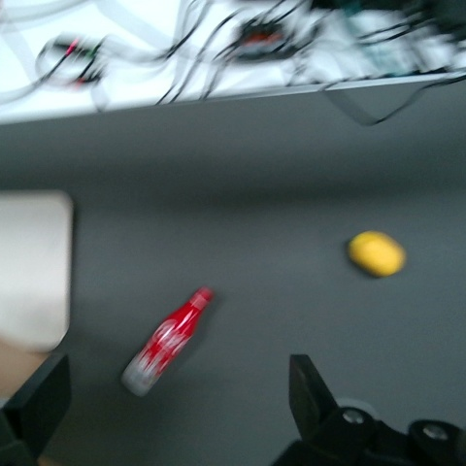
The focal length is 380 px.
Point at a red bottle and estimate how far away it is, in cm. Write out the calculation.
Position in the image: (176, 330)
Edges: (129, 389), (208, 289)
Size in the image = sqrt((208 - 129)^2 + (389 - 289)^2) = 127 px
Real size: about 21.2 cm
Distance from the camera = focal length * real size / size in the image = 380 * 21.2 / 127 = 63.4 cm
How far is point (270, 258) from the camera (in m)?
0.637
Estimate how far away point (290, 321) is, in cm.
62.1
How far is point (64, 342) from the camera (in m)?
0.653
